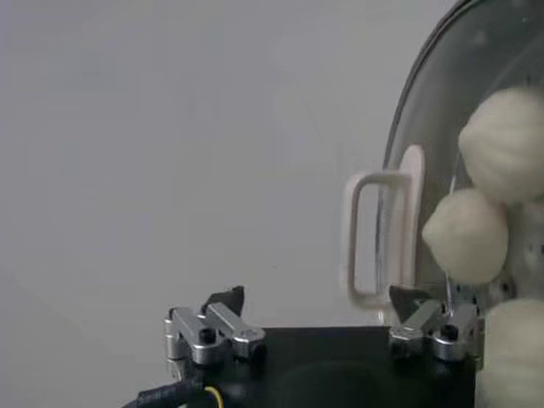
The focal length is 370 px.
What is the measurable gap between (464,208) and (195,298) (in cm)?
39.9

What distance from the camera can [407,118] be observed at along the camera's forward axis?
12.57 inches

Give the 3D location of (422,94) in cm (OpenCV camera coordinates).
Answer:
(12.8, -9.2, 29.9)

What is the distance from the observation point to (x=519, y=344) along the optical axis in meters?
0.196

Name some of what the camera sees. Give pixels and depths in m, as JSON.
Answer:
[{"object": "steamed baozi", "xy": [515, 138], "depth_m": 0.213}, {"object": "cover", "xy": [428, 90], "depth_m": 0.293}]

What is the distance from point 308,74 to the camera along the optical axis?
51.9 cm

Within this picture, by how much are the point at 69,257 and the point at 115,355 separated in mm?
161

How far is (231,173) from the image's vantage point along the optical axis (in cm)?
53.2

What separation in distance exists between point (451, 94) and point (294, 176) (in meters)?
0.269

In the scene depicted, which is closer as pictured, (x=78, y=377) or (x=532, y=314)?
(x=532, y=314)

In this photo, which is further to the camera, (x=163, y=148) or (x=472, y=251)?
(x=163, y=148)

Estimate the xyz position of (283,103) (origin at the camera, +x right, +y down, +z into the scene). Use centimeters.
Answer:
(1.7, -14.3, 52.3)

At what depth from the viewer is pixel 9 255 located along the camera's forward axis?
56.8cm

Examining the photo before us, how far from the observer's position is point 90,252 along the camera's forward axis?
557 mm

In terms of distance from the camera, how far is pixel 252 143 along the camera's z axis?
0.528 metres

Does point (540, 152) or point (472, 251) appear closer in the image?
point (540, 152)

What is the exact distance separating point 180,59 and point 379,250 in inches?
15.30

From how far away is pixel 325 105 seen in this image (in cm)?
52.1
